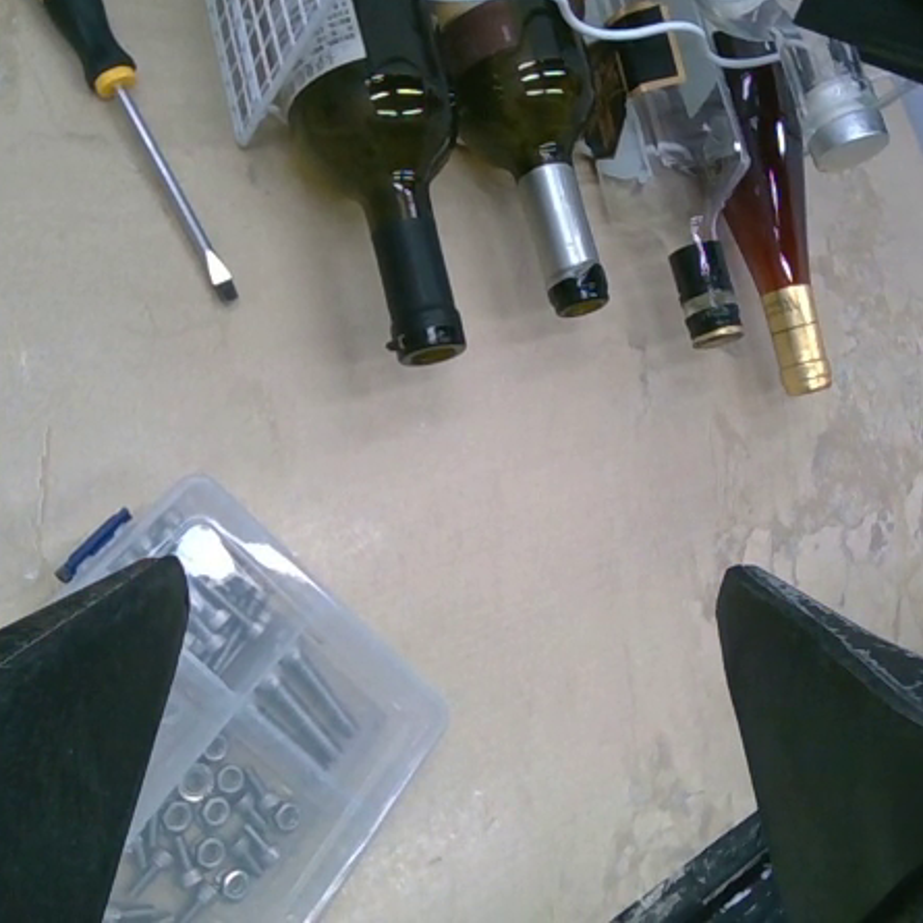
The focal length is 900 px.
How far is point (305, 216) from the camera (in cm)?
41.4
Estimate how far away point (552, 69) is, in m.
0.432
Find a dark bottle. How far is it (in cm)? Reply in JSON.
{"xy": [766, 202], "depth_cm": 53.5}
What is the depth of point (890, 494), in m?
0.611
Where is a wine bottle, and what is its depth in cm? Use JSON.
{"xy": [511, 46], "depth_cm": 42.1}
